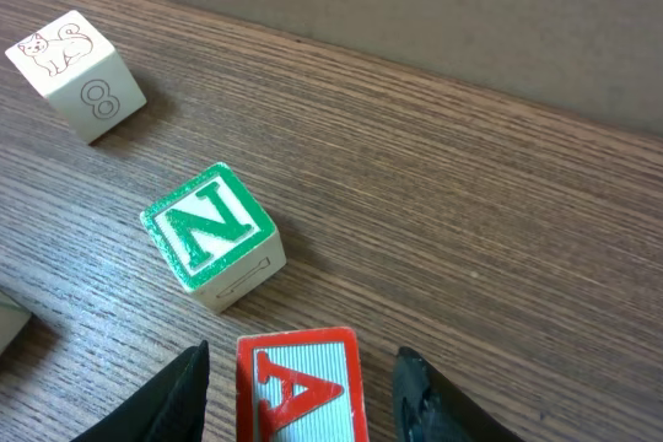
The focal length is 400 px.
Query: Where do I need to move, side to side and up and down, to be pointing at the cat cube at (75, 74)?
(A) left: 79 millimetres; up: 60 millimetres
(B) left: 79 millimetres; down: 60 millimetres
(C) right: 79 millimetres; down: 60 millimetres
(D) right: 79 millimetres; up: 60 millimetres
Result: A
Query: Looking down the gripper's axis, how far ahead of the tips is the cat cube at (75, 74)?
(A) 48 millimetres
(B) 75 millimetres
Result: B
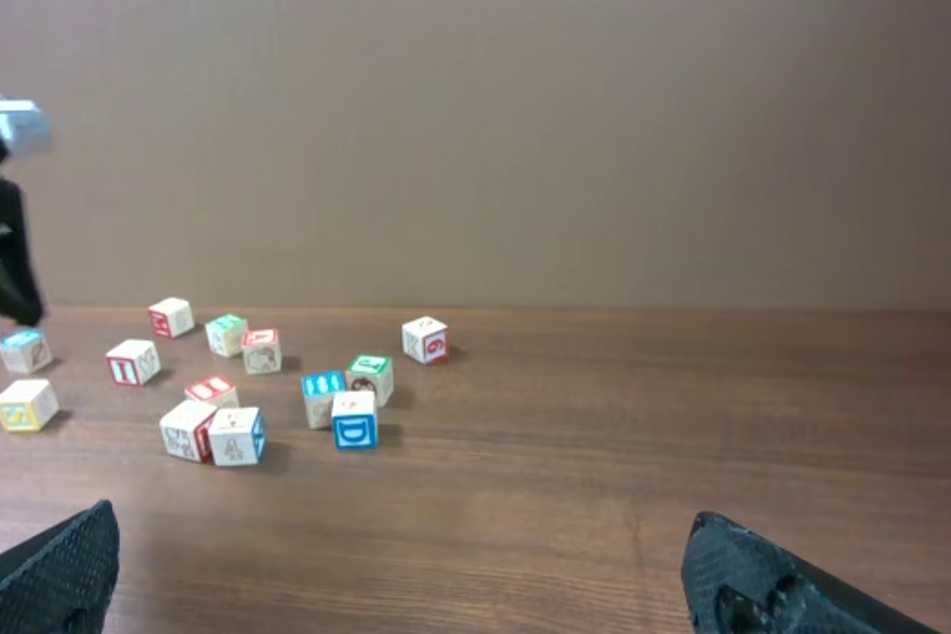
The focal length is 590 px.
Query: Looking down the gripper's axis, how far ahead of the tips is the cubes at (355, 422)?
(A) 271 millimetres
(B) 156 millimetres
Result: A
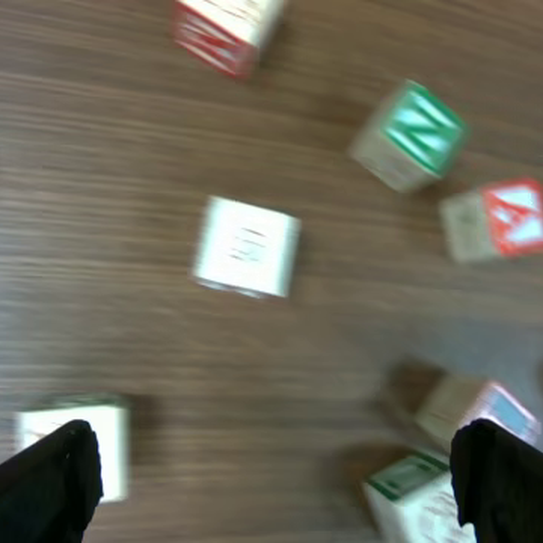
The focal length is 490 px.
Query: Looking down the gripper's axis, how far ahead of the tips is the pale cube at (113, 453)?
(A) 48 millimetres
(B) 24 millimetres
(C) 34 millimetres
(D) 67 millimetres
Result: A
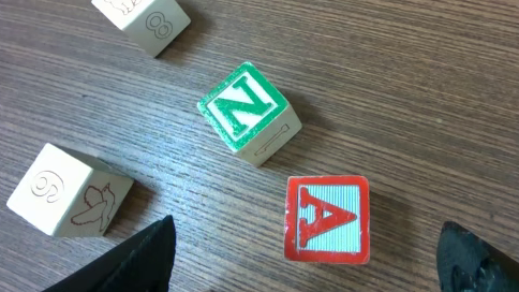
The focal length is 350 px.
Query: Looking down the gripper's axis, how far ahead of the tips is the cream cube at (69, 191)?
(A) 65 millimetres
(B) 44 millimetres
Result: B
